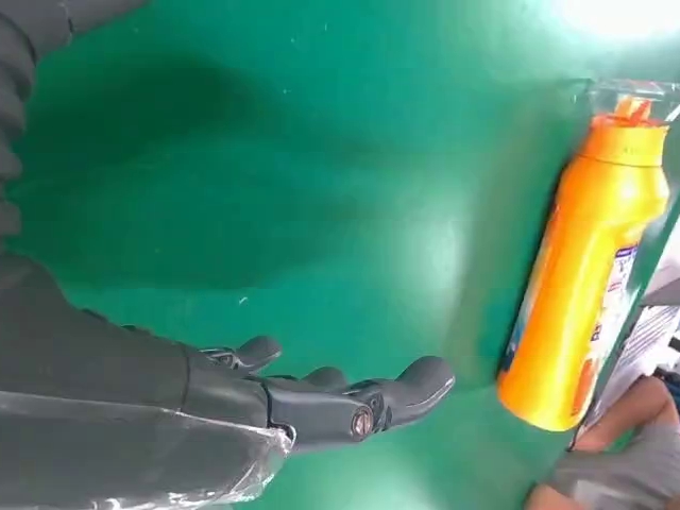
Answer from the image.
the lone bottle at (x=584, y=288) range from camera: 36.3 cm
the spot at pixel (x=646, y=476) range from camera: 89.8 cm
the spot at pixel (x=587, y=235) range from camera: 35.2 cm
the spot at pixel (x=564, y=377) range from camera: 39.4 cm
the spot at pixel (x=613, y=201) range from camera: 33.7 cm
the spot at pixel (x=622, y=420) range from camera: 96.1 cm
the spot at pixel (x=588, y=191) depth (from camera): 34.6 cm
the spot at pixel (x=638, y=460) observed depth: 92.6 cm
